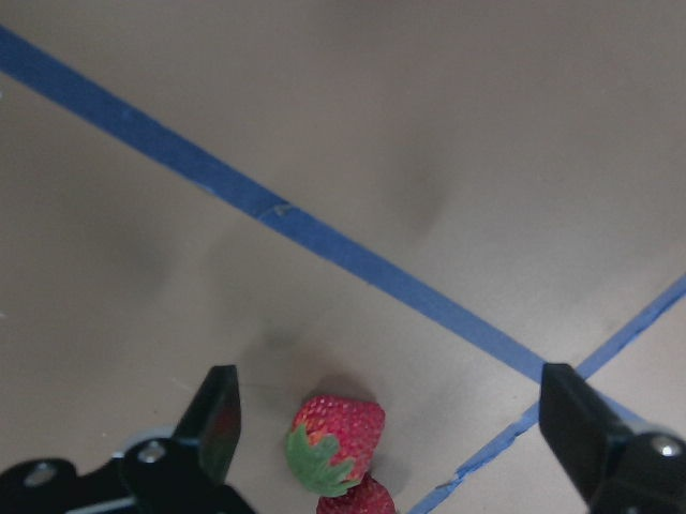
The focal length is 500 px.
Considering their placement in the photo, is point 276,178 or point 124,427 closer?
point 276,178

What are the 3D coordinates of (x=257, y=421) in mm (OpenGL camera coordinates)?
(-35, -62, -186)

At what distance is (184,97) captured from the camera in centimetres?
12.6

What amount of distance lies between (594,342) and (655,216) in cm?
5.3

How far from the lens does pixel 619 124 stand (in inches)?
5.79

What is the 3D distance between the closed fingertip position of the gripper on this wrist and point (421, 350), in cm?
2.6

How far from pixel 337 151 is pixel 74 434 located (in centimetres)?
13.6

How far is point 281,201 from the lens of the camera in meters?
0.143

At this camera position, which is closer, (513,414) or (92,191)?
(92,191)

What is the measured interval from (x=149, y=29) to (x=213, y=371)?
8.9 cm

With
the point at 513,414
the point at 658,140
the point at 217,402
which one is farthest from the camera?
the point at 513,414

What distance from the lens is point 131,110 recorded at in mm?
125

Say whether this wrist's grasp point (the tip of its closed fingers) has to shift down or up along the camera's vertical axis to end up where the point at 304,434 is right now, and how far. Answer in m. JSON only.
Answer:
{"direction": "down", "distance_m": 0.019}

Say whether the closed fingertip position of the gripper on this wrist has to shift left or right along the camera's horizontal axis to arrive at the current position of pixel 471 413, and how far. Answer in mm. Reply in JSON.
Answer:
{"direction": "right", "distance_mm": 37}

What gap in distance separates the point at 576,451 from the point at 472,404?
0.080 m

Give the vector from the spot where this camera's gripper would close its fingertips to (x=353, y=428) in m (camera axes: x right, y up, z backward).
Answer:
(-0.011, -0.019, -0.006)

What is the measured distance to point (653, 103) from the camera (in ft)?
0.477

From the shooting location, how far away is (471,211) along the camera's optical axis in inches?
6.08

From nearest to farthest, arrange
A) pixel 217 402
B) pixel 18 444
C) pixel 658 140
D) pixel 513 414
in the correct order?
1. pixel 217 402
2. pixel 658 140
3. pixel 18 444
4. pixel 513 414

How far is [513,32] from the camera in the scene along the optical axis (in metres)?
0.130

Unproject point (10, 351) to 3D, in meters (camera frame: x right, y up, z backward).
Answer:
(-0.106, -0.030, -0.155)

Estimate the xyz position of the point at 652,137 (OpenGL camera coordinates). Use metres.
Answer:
(0.091, 0.036, -0.151)

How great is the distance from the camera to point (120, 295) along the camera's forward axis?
0.151 m

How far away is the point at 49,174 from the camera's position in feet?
0.426

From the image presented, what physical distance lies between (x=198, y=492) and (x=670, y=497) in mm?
78

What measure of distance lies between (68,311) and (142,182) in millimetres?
49

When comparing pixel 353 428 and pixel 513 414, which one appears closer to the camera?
pixel 353 428
